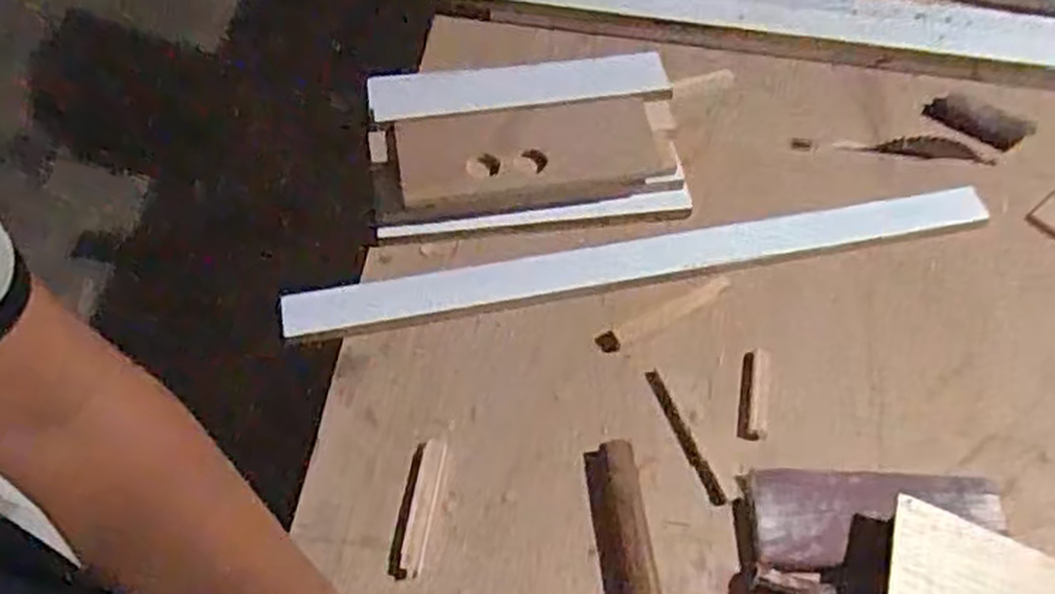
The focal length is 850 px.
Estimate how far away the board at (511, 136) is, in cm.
91.3
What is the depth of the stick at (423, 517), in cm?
77.4
